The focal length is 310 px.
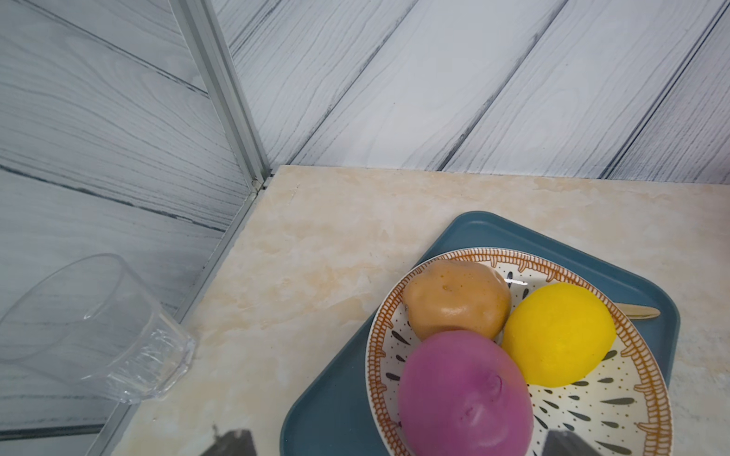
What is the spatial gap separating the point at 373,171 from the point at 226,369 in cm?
29.2

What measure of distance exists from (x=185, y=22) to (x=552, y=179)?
1.538ft

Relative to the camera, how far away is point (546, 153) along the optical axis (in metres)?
0.413

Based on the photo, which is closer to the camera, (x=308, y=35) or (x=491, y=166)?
(x=308, y=35)

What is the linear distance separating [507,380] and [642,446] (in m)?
0.098

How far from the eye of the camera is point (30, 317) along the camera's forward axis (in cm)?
23.1

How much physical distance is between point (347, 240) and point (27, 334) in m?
0.257

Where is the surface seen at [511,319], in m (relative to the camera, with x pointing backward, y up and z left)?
(-0.220, -0.064, -0.109)

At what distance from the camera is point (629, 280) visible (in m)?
0.277

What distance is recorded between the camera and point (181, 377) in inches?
10.26

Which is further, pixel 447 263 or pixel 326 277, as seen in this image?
pixel 326 277

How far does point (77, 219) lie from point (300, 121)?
264 mm

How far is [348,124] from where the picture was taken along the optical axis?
1.449 ft

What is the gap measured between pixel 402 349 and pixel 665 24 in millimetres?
403

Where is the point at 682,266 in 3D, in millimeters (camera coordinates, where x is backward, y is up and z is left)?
(-293, -37, -325)

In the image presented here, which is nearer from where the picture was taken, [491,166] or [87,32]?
[87,32]

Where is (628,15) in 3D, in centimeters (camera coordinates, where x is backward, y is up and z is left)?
(-31.6, 20.0, -26.7)

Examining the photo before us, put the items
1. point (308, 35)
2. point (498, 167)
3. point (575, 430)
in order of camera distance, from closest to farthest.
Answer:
point (575, 430), point (308, 35), point (498, 167)

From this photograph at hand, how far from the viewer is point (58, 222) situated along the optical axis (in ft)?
0.882

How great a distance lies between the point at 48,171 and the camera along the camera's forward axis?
10.41 inches

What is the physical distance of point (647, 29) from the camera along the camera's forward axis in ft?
1.048

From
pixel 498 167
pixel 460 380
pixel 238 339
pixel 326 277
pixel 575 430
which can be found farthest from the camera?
pixel 498 167

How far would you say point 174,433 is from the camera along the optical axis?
23.1 centimetres
